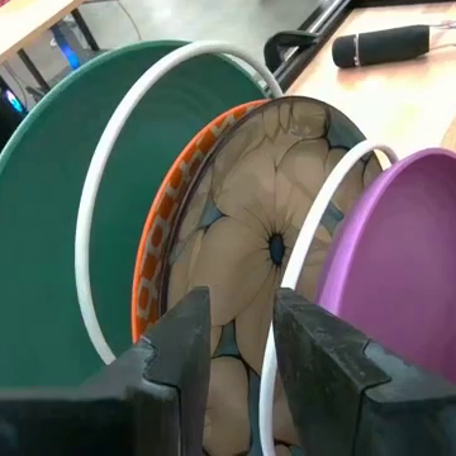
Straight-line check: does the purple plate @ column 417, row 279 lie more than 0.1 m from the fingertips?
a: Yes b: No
a
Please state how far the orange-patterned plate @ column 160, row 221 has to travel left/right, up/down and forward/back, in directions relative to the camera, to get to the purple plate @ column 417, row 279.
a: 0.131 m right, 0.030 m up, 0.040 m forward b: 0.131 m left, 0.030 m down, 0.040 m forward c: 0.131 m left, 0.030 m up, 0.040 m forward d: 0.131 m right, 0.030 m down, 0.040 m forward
d
